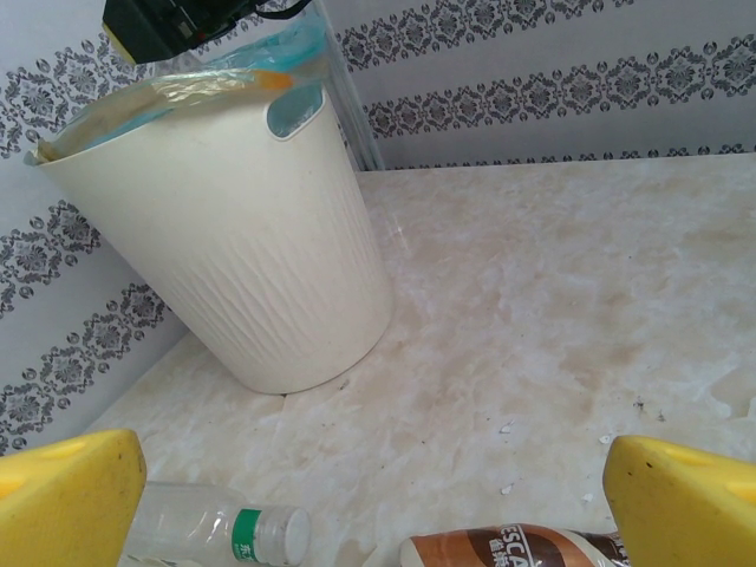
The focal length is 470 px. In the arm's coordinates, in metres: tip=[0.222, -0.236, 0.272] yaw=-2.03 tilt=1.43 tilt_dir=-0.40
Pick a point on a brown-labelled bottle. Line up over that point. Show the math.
Brown-labelled bottle: pixel (508, 549)
Where the gripper would land: below the image
Error right in the image ≈ 0.009 m
Error up in the image ≈ 0.069 m
Image right, in the arm's axes = (cos(yaw), sin(yaw)) = (cos(-2.03), sin(-2.03)) = (-0.443, -0.896)
Image up, in the arm's axes = (-sin(yaw), cos(yaw)) = (0.896, -0.443)
Move = error right * image right + error up * image up = 0.009 * (-0.443, -0.896) + 0.069 * (0.896, -0.443) = (0.058, -0.039) m
Target = tip + move = (0.222, -0.236) + (0.058, -0.039) = (0.280, -0.275) m
Length of the move = sqrt(0.058^2 + (-0.039)^2) = 0.070 m
Already lined up (within 0.02 m)? 0.070 >= 0.02, so no
